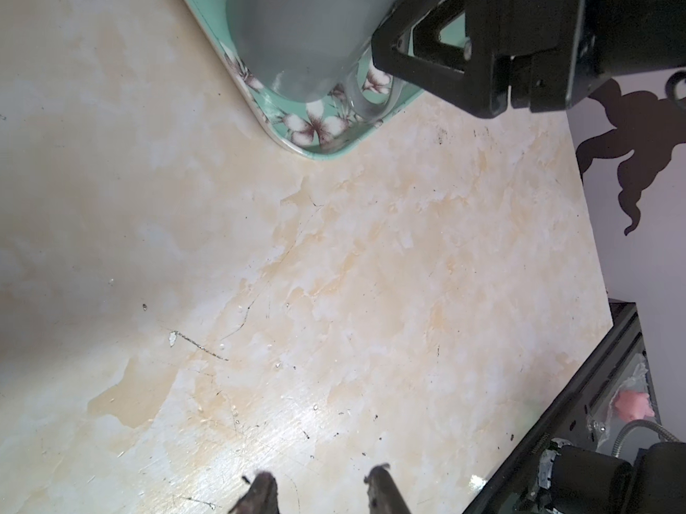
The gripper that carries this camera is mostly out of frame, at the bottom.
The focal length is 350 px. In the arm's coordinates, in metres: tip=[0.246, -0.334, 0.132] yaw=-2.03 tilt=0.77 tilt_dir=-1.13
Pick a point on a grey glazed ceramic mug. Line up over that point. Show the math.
Grey glazed ceramic mug: pixel (301, 40)
Spot straight below the gripper: (204, 413)
Gap right in the image ≈ 0.029 m
Gap up in the image ≈ 0.185 m
Image right, in the arm's axes = (cos(yaw), sin(yaw)) = (cos(-2.03), sin(-2.03)) = (-0.443, -0.896)
Image up, in the arm's axes = (-sin(yaw), cos(yaw)) = (0.896, -0.443)
Move = gap right × image right + gap up × image up = 0.029 × (-0.443, -0.896) + 0.185 × (0.896, -0.443) = (0.153, -0.108) m
New position = tip + move = (0.246, -0.334) + (0.153, -0.108) = (0.399, -0.442) m
Length of the move = √(0.153² + (-0.108)²) = 0.187 m
Lined up already (within 0.02 m)? 0.187 ≥ 0.02, so no
